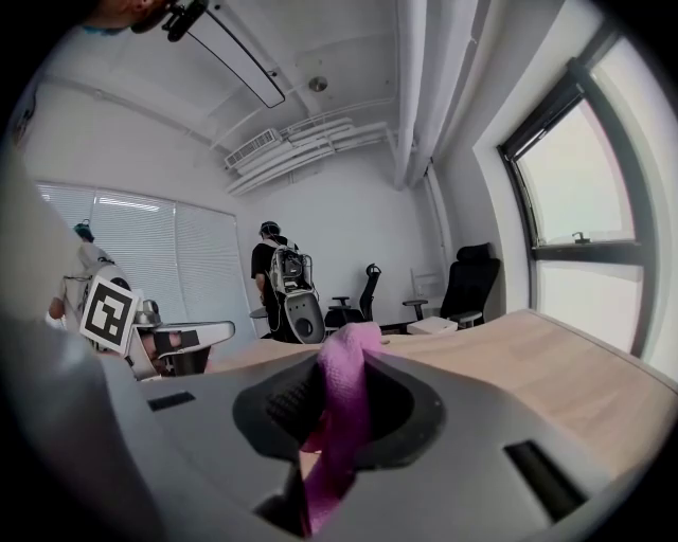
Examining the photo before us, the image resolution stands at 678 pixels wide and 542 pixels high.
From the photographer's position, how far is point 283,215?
8.338 feet

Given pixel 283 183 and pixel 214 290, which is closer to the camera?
pixel 214 290

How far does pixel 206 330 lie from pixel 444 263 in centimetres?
201.5

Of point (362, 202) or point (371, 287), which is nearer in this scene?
point (371, 287)

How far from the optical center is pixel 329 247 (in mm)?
2352

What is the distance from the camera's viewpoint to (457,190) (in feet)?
4.305

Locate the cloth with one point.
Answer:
[341, 425]

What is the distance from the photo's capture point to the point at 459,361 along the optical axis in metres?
0.355

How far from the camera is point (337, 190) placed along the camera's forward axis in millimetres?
2284

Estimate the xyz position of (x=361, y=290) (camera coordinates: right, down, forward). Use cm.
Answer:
(27.5, 25.8, 225.4)

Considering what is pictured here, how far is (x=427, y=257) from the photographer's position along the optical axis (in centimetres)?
198.1

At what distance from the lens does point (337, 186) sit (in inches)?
89.82

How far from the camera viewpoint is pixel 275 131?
5.441 ft

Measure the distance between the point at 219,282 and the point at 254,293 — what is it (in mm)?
651

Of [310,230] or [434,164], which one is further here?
[310,230]

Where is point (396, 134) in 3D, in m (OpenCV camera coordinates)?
(0.706, -1.793, 1.646)

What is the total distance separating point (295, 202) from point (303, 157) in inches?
29.12

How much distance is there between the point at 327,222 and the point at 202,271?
1966mm
